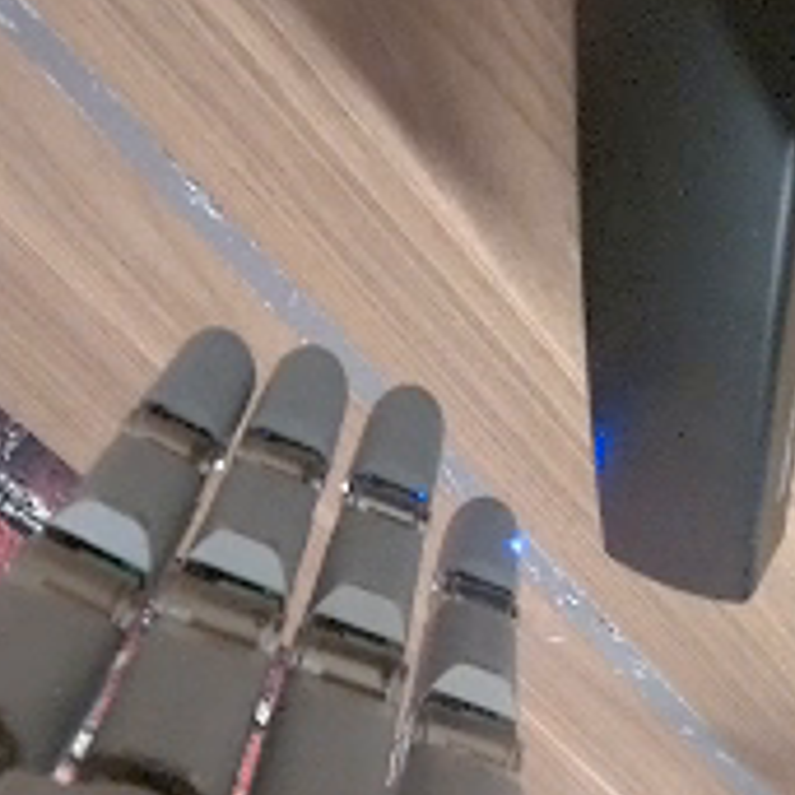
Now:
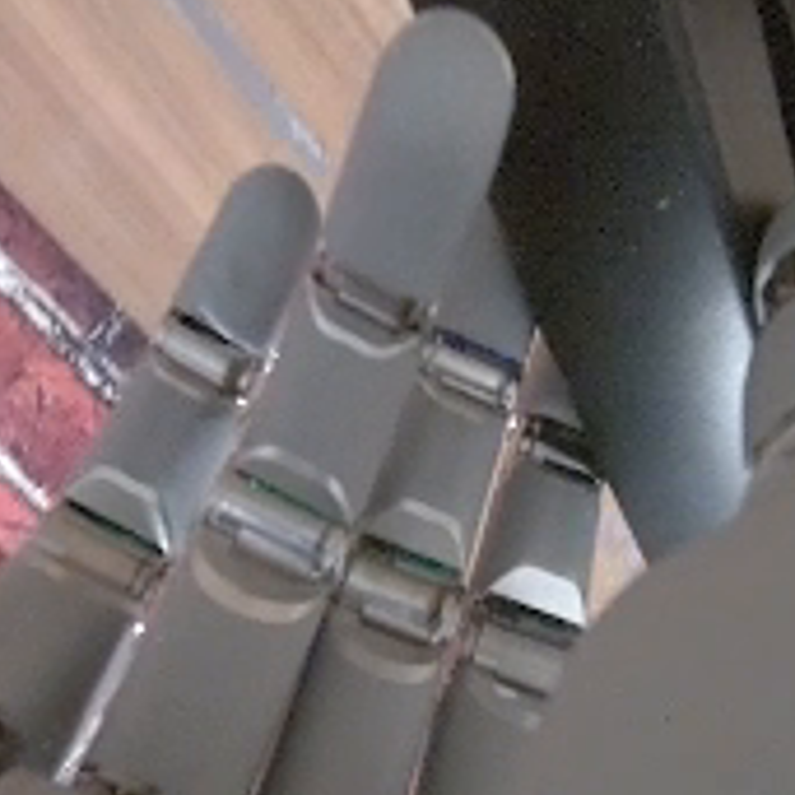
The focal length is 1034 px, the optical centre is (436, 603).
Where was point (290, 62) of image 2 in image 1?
[180, 120]
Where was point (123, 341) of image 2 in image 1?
[21, 455]
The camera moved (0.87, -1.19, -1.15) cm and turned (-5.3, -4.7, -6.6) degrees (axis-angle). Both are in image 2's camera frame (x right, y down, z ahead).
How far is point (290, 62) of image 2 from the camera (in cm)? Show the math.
In image 1: (180, 120)
Lens distortion: small, but non-square pixels can throw off triangulation
Depth by eye ≈ 25.1 cm
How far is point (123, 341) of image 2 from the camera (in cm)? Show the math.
In image 1: (21, 455)
Lens distortion: small, but non-square pixels can throw off triangulation
Depth by eye ≈ 51.6 cm
